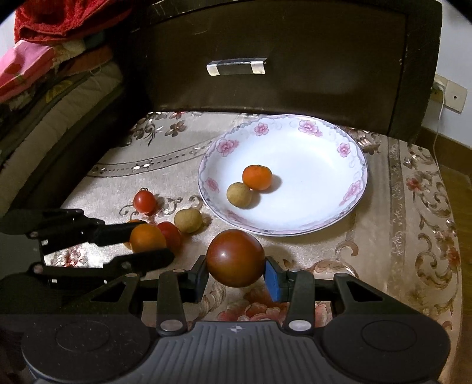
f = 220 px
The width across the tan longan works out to 0.03 metres.
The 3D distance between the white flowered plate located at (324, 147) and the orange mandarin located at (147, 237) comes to 0.22 metres.
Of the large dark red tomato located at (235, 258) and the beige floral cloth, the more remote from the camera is the beige floral cloth.
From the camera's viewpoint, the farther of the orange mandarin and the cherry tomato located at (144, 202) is the cherry tomato.
